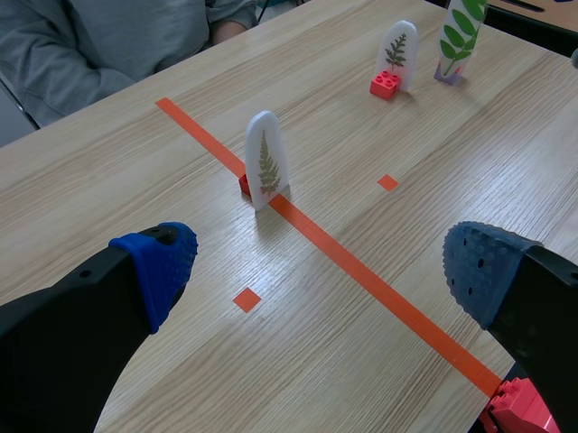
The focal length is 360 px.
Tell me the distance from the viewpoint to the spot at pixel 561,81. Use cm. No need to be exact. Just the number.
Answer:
51
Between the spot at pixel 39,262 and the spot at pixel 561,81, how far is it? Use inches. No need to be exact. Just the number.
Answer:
29
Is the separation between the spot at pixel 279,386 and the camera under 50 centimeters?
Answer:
Yes.
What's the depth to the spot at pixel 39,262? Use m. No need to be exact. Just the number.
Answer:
0.38
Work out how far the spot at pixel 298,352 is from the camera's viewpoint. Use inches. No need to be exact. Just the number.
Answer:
13
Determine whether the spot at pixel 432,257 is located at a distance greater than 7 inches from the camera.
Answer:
Yes.
